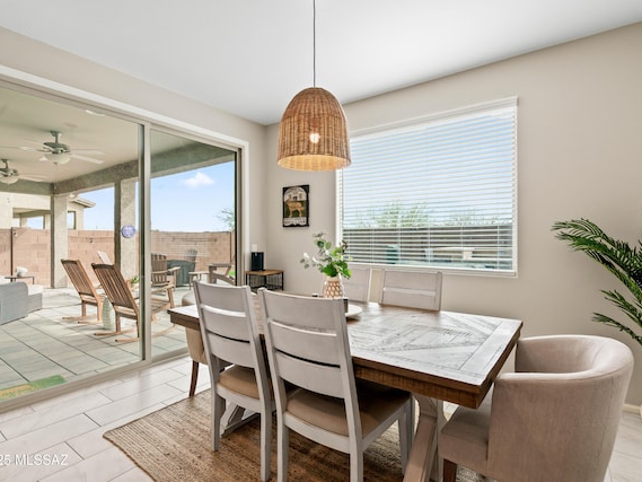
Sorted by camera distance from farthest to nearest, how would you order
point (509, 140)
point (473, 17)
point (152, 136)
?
point (152, 136)
point (509, 140)
point (473, 17)

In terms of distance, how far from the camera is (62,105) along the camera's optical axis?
2.77 metres

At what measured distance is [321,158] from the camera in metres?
2.19

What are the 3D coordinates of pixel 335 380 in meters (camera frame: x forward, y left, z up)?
(1.35, -0.06, -0.56)

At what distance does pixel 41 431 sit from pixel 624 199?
418cm

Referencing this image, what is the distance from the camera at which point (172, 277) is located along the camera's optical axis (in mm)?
3556

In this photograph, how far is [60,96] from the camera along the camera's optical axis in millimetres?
2735

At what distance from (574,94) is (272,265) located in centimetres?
353

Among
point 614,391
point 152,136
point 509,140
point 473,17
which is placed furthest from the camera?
point 152,136

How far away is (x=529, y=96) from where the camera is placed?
2692mm

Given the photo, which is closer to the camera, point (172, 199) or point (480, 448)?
point (480, 448)

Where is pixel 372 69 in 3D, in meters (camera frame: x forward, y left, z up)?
(2.97, -0.46, 1.50)

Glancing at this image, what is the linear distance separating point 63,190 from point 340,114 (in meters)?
2.44

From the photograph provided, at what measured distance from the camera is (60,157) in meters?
2.82

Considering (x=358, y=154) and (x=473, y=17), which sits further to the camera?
(x=358, y=154)

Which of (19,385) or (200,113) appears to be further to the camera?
(200,113)

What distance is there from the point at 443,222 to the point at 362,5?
74.4 inches

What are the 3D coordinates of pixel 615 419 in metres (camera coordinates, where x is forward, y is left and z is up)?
(1.12, -1.00, -0.60)

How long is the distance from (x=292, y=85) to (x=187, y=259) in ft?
6.83

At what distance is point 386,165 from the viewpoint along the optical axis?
353 centimetres

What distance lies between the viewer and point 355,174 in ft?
12.3

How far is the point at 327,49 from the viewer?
2.65 meters

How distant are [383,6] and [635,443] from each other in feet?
10.2
